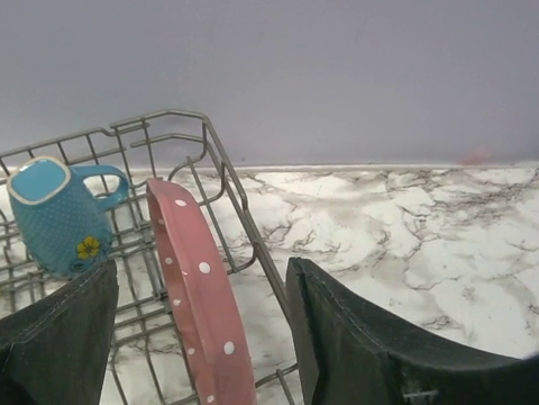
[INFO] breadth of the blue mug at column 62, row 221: 9 centimeters.
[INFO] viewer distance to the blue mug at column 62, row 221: 38 centimeters.
